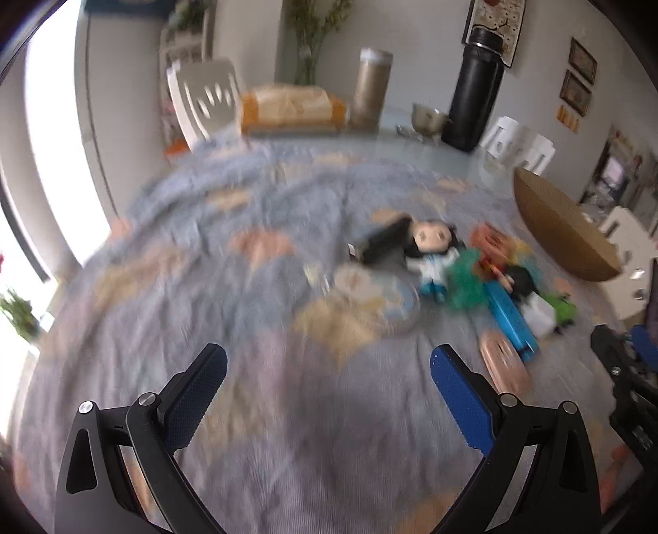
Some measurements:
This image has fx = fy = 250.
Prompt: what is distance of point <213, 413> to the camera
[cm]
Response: 10.6 centimetres.

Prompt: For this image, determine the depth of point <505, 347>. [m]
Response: 0.146 metres.

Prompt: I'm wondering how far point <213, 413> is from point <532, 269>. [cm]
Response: 30.2 centimetres.

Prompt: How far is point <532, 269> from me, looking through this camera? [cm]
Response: 20.2 centimetres.

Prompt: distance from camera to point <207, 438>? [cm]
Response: 9.6 centimetres.

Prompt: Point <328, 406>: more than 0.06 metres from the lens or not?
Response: Yep.

